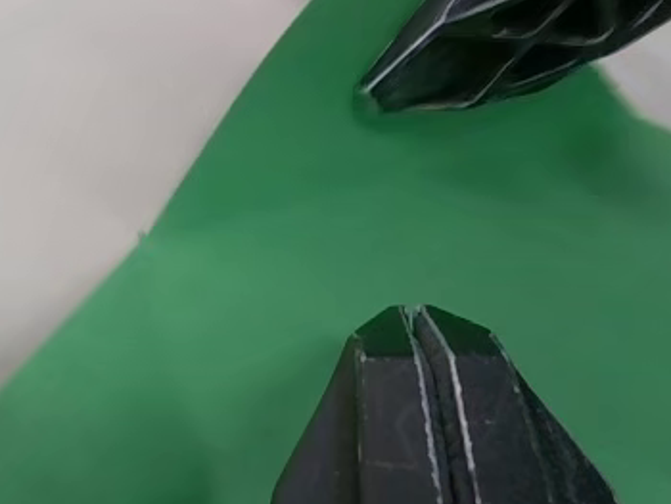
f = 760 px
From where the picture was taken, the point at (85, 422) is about 9 cm away.
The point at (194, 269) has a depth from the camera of 11 cm.
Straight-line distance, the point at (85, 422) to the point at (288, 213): 5 cm.
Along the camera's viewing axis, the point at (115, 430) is 9 cm out.
